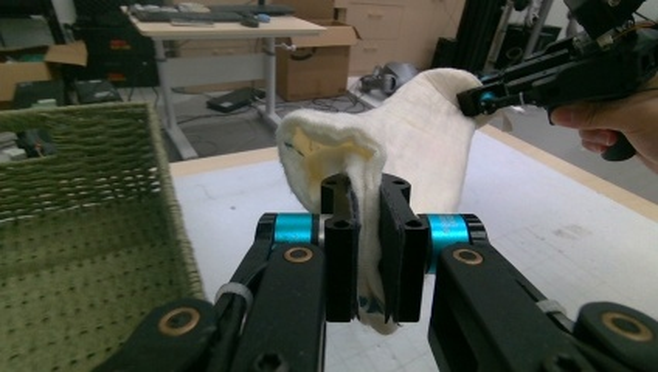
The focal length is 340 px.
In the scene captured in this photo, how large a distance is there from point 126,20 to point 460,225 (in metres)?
2.940

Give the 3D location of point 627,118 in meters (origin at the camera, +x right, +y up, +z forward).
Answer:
(0.232, 0.053, 0.260)

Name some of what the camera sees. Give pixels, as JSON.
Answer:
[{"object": "cloth", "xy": [404, 140]}]

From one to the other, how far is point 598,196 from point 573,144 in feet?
7.545

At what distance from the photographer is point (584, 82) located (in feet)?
0.857

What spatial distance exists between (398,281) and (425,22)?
3500mm

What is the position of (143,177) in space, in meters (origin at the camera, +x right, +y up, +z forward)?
(-0.210, 0.010, 0.380)

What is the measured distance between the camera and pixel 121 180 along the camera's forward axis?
14.60 inches

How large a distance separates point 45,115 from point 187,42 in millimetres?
1753

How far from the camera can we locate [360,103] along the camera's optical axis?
258.8cm

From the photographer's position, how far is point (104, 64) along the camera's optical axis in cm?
236.7

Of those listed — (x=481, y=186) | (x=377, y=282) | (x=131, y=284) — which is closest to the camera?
(x=377, y=282)

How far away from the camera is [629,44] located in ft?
0.813

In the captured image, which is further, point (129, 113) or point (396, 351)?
point (129, 113)

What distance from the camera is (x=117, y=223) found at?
35.1 cm

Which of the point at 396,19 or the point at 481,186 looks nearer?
the point at 481,186

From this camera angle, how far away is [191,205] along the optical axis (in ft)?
1.321

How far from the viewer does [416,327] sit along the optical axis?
291 millimetres
